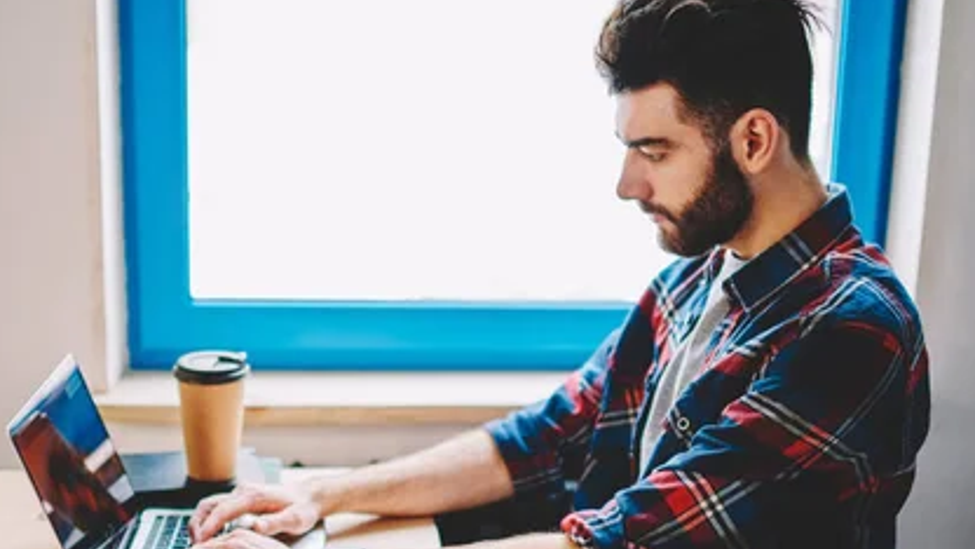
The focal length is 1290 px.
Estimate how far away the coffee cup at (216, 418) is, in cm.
165.7
